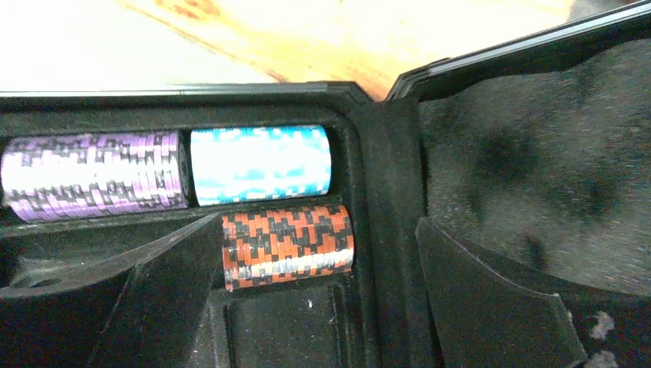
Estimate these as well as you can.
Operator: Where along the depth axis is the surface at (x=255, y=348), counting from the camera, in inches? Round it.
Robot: 8
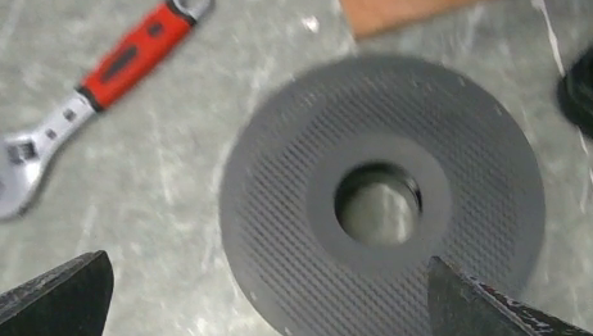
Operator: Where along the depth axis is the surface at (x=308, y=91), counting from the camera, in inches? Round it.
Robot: 14
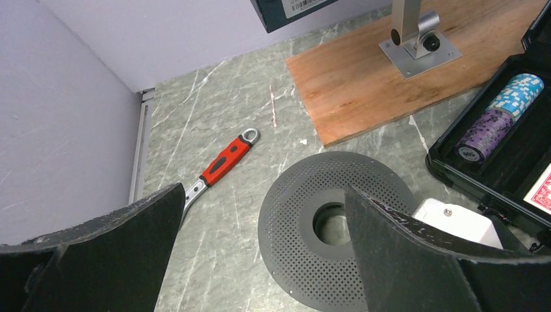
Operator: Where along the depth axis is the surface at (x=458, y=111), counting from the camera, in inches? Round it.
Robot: 17
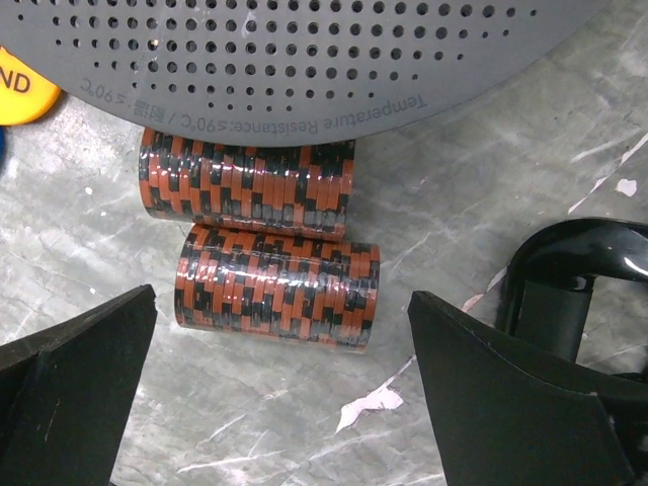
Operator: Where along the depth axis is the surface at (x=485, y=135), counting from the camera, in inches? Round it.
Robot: 6
